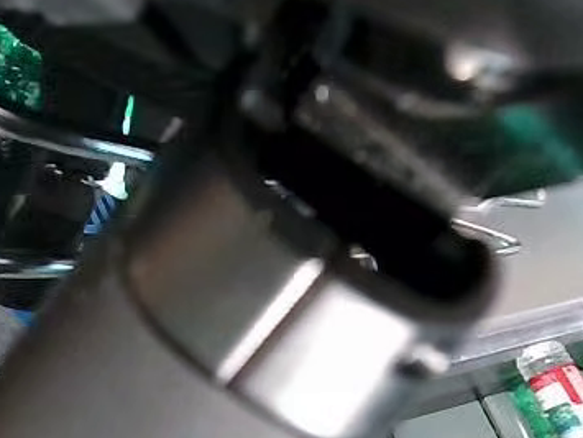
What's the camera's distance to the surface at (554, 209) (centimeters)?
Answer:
roughly 110.5 centimetres
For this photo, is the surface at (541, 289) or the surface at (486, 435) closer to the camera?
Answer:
the surface at (486, 435)
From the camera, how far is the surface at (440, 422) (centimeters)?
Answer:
roughly 79.0 centimetres
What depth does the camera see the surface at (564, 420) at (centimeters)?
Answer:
roughly 57.0 centimetres
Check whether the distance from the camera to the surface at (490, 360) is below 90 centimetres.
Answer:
yes
